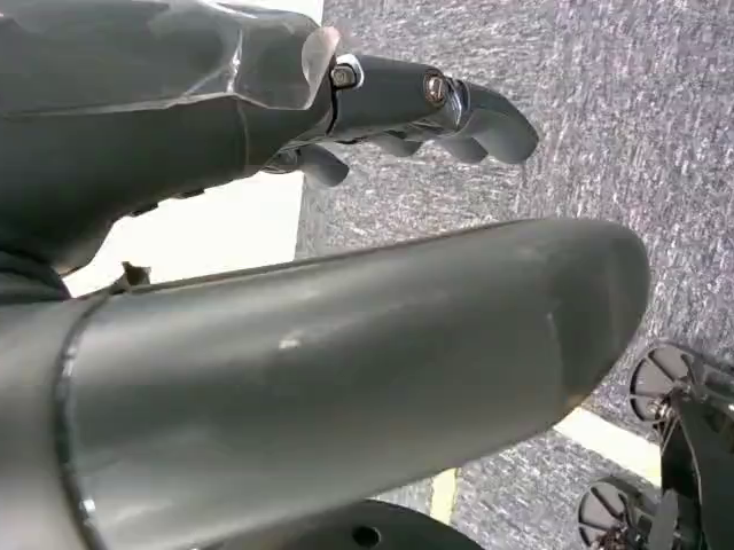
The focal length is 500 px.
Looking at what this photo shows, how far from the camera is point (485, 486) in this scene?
713 millimetres

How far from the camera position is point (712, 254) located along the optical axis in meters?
0.463

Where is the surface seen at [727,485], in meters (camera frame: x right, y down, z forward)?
(0.234, 0.137, 0.297)

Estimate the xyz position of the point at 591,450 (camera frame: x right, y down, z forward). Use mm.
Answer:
(273, 215, 575)

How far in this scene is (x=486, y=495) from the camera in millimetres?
714

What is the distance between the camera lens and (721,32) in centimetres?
45.2

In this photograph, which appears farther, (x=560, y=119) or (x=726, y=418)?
(x=560, y=119)

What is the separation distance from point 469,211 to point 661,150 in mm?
277

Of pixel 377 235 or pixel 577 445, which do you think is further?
pixel 377 235

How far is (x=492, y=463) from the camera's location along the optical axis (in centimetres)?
69.9

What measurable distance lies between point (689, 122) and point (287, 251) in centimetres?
83.1

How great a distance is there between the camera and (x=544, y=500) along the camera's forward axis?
0.632 metres

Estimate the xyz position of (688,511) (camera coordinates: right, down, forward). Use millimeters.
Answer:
(195, 144, 279)

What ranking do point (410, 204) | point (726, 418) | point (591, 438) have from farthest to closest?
point (410, 204) > point (591, 438) > point (726, 418)

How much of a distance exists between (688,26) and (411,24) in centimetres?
44.7

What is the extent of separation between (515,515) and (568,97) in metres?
0.565

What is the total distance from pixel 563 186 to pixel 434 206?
227 millimetres

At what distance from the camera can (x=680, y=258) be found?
48.8 centimetres

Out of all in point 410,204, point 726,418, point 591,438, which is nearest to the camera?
point 726,418

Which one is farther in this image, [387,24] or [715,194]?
[387,24]

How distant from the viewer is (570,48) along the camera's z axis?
1.922 feet

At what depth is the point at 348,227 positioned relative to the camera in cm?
96.2

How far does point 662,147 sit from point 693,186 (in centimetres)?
5.5
